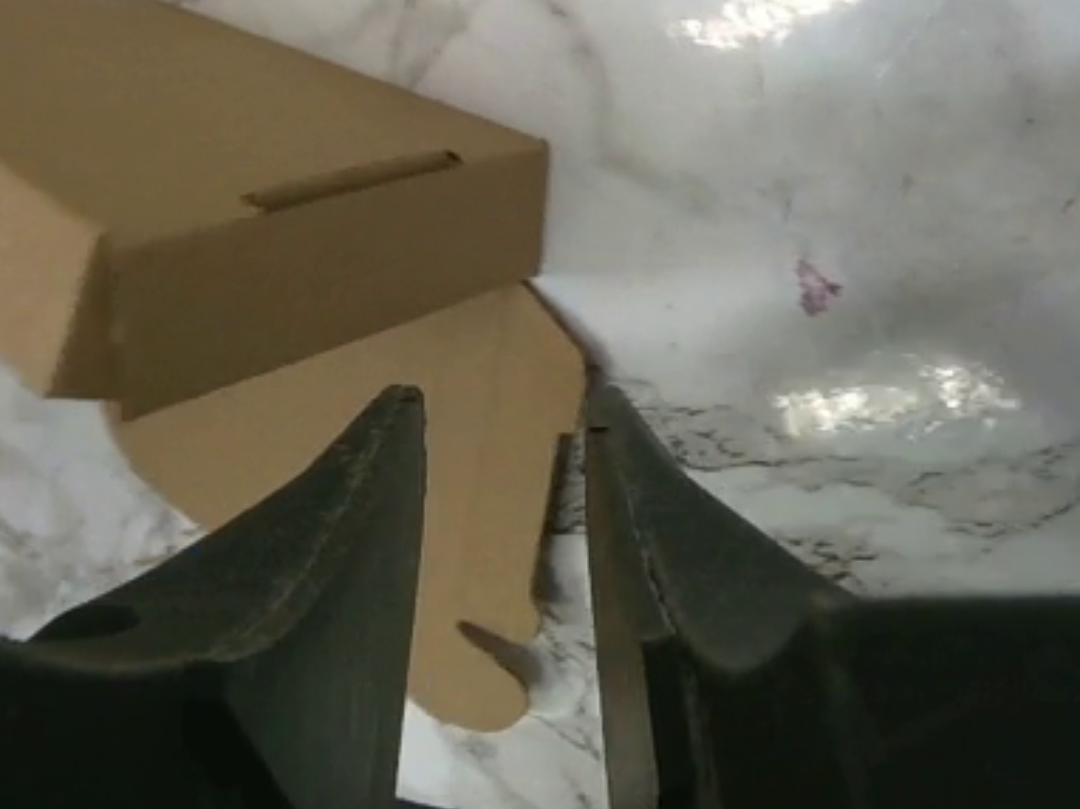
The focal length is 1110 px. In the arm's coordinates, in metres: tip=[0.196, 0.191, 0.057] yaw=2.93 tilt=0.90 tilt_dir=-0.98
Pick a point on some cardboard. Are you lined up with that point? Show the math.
Cardboard: at (210, 233)
Going straight down, the gripper lands at: (699, 325)
Offset right in the image: about -0.030 m
Offset up in the image: about 0.024 m
Image right, in the arm's axes = (cos(yaw), sin(yaw)) = (cos(2.93), sin(2.93)) = (-0.978, 0.210)
Image up, in the arm's axes = (-sin(yaw), cos(yaw)) = (-0.210, -0.978)
Move = offset right * image right + offset up * image up = -0.030 * (-0.978, 0.210) + 0.024 * (-0.210, -0.978) = (0.024, -0.030) m
New position = tip + move = (0.196, 0.191) + (0.024, -0.030) = (0.220, 0.161) m
Length of the move = sqrt(0.024^2 + (-0.030)^2) = 0.038 m
Lined up (within 0.02 m)? 0.038 >= 0.02, so no
